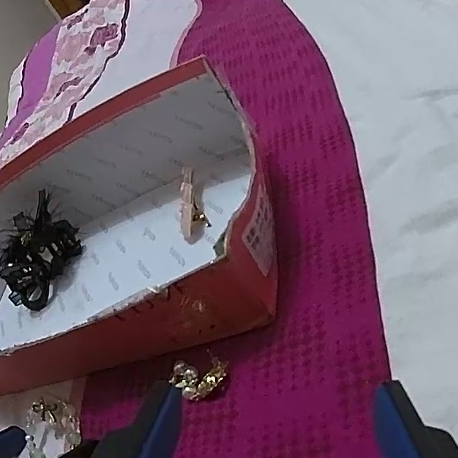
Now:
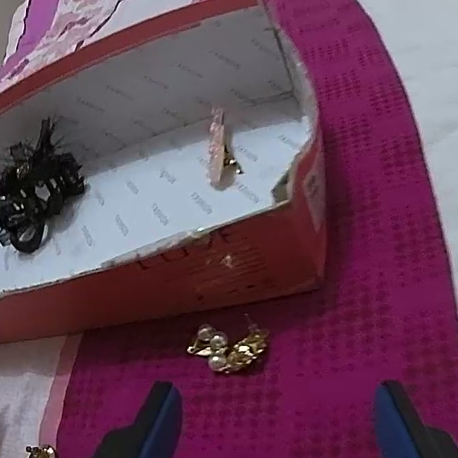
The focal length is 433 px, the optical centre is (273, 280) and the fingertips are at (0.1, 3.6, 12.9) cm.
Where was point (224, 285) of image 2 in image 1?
[192, 327]
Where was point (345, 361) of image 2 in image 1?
[289, 383]
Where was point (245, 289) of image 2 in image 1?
[209, 329]
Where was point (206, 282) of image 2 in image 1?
[179, 325]
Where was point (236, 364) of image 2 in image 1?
[203, 393]
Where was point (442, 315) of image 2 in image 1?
[370, 336]
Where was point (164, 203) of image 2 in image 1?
[147, 258]
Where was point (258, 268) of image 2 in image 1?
[216, 311]
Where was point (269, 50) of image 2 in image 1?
[225, 110]
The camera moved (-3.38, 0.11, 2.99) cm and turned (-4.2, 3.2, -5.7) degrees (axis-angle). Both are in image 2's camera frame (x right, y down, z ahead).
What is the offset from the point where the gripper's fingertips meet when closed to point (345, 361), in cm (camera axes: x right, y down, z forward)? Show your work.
In image 1: (289, 383)
Lens distortion: small
Corrected for the turn = (289, 383) rotated by (4.2, -3.2, 5.7) degrees = (256, 350)
Shift in x = 256 − 345 = -89 px
Pixels from centre = 256 − 273 = -17 px
Depth = (focal length × move right − pixels from centre × move ahead) / shift = (433 × (-3.38) − (-17) × 2.99) / (-89) = (-1463.54 − (-50.83)) / (-89) = -1412.71 / (-89) = 15.9 cm
Right of the camera = (x − centre x) × depth / focal length = (345 − 273) × 15.9 / 433 = 2.6 cm
Down from the camera = (y − centre y) × depth / focal length = (361 − 280) × 15.9 / 433 = 3.0 cm
From the fingertips = (right, down, depth) − fingertips = (2.6, 3.0, 15.9) − (0.1, 3.6, 12.9) = (2.5, -0.6, 3.0) cm
Between the fingers? no
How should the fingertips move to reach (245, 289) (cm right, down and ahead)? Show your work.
In image 1: (209, 329)
Lens distortion: small
Corrected for the turn = (209, 329) rotated by (4.2, -3.2, 5.7) degrees = (181, 290)
Shift in x = 181 − 245 = -64 px
Pixels from centre = 181 − 273 = -92 px
Depth = (focal length × move right − pixels from centre × move ahead) / shift = (433 × (-3.38) − (-92) × 2.99) / (-64) = (-1463.54 − (-275.08)) / (-64) = -1188.46 / (-64) = 18.6 cm
Right of the camera = (x − centre x) × depth / focal length = (245 − 273) × 18.6 / 433 = -1.2 cm
Down from the camera = (y − centre y) × depth / focal length = (289 − 280) × 18.6 / 433 = 0.4 cm
From the fingertips = (right, down, depth) − fingertips = (-1.2, 0.4, 18.6) − (0.1, 3.6, 12.9) = (-1.3, -3.2, 5.7) cm
Between the fingers? no
